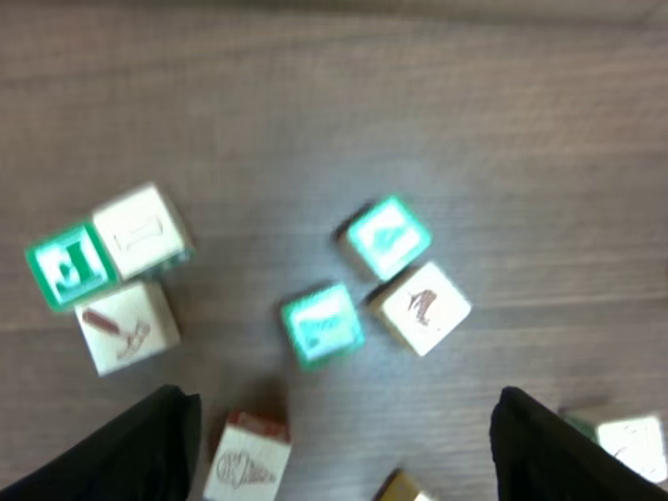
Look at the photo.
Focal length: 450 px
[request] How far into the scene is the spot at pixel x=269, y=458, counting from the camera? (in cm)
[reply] 19.2
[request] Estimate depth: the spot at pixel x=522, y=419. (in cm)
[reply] 7.8
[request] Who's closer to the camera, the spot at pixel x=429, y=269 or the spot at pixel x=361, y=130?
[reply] spot at pixel x=429, y=269
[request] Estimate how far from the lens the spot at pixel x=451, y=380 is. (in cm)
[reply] 23.2
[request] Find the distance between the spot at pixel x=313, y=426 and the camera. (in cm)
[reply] 22.2
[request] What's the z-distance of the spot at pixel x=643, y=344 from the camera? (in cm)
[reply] 24.5
